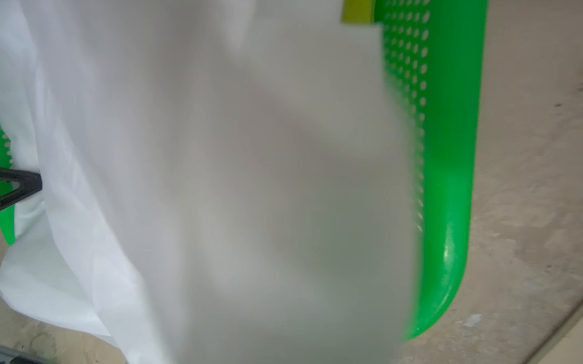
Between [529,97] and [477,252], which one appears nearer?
[529,97]

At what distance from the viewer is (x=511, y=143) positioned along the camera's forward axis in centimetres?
20.4

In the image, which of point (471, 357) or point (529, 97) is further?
point (471, 357)

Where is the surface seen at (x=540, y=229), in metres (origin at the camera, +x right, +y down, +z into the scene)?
(0.191, 0.034, 0.215)

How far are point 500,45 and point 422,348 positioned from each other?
253mm

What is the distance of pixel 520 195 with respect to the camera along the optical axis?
0.695ft

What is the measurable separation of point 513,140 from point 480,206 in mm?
52

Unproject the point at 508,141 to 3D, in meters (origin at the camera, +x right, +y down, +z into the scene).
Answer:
(0.160, -0.029, 0.204)

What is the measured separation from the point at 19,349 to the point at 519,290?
79.4 cm

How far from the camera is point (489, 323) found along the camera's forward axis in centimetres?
24.3

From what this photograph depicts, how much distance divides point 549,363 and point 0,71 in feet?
1.461

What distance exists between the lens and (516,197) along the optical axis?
0.213 metres

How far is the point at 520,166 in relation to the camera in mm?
207

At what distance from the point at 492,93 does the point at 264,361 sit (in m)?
0.224

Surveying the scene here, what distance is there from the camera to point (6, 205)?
0.195m

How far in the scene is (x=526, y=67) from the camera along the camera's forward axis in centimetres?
19.0

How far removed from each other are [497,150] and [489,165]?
0.012m

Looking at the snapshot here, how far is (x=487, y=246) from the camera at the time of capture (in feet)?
0.744

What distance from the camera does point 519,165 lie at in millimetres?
207

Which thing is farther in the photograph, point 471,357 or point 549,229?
point 471,357

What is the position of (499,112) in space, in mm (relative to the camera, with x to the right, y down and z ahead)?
(152, -49, 200)
